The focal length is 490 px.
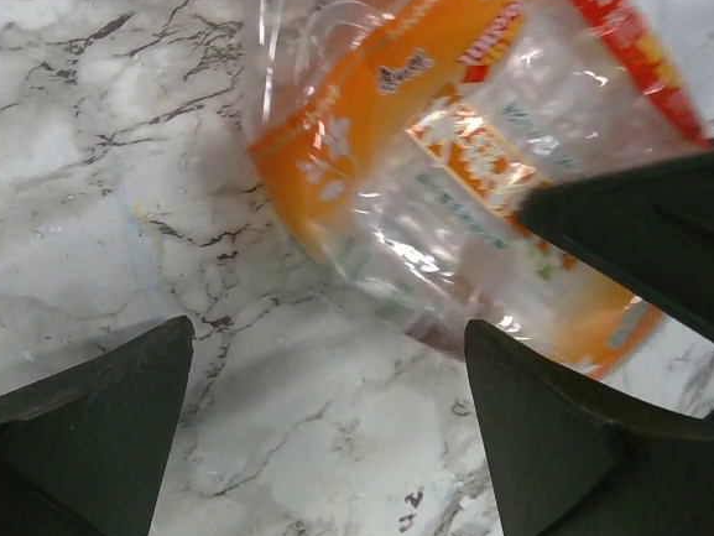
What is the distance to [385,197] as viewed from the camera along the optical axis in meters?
0.142

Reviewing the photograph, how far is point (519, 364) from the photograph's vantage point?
104 mm

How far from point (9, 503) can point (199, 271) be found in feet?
0.312

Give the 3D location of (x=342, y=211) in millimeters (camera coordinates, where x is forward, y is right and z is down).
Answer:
(137, -4, -16)

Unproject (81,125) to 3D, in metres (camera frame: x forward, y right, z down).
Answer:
(0.135, -0.078, -0.040)

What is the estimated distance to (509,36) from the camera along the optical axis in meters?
0.139

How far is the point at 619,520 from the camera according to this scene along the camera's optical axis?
0.215ft

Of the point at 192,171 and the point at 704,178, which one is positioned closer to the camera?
the point at 704,178

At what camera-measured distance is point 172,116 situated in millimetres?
147

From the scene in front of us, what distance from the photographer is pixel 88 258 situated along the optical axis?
141 mm

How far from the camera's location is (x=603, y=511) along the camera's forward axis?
0.068 metres

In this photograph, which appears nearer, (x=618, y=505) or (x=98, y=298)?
(x=618, y=505)

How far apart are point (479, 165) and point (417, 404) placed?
0.365ft

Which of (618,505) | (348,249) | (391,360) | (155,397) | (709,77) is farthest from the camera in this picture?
(709,77)

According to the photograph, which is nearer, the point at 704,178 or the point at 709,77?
the point at 704,178

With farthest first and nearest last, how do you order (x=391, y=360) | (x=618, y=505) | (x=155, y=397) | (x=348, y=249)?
(x=391, y=360) > (x=348, y=249) > (x=155, y=397) > (x=618, y=505)

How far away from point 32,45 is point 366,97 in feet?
0.296

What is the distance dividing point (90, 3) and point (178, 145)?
0.043 metres

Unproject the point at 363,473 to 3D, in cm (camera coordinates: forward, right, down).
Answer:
(20.3, 0.3, 8.6)

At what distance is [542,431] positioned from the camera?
8.9 centimetres

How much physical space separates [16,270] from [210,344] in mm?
60

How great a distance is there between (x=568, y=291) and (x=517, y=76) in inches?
2.71

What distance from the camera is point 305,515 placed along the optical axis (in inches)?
7.55
